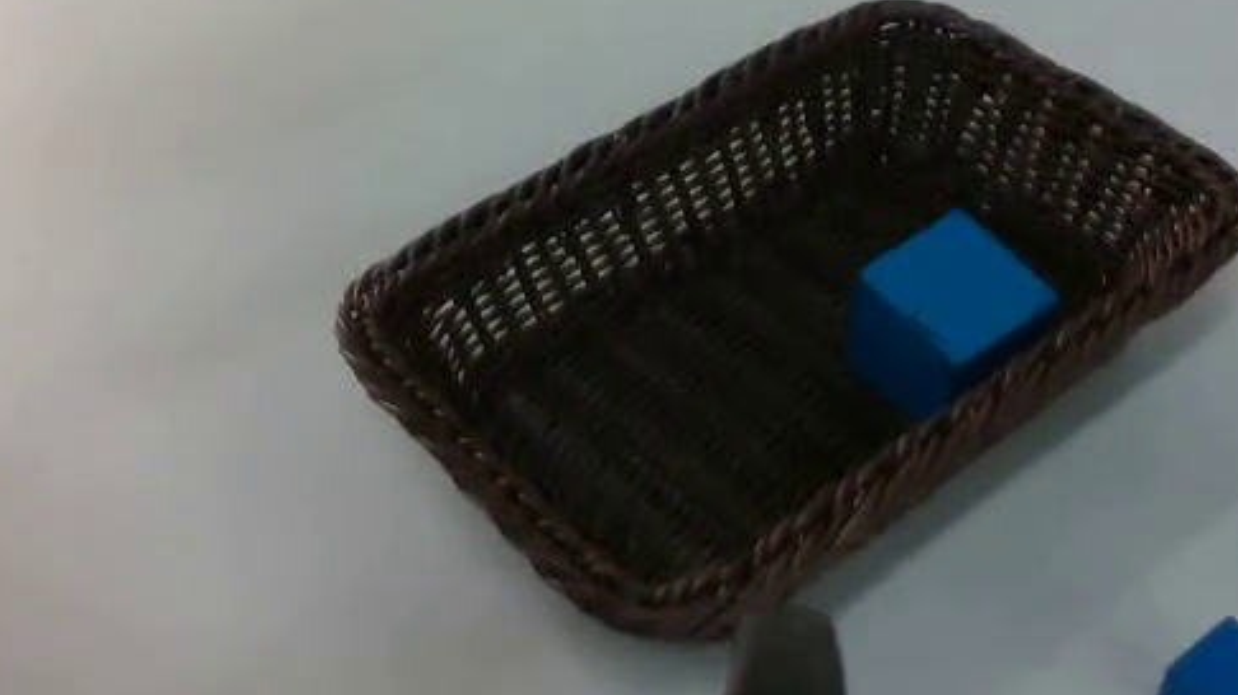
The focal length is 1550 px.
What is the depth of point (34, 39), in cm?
77.5
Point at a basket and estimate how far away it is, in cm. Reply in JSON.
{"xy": [610, 344], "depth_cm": 59.3}
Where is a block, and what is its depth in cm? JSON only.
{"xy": [1229, 693], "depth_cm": 45.9}
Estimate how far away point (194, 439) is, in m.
0.579
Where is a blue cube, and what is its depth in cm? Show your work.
Location: (946, 306)
Edges: (861, 375), (1010, 251)
Size in the image = √((1010 − 861)² + (375 − 251)²) = 194 px
Physical size ≈ 6.9 cm
Distance from the camera = focal length × physical size / size in the image = 1550 × 6.9 / 194 = 55.1 cm
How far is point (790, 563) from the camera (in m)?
0.449
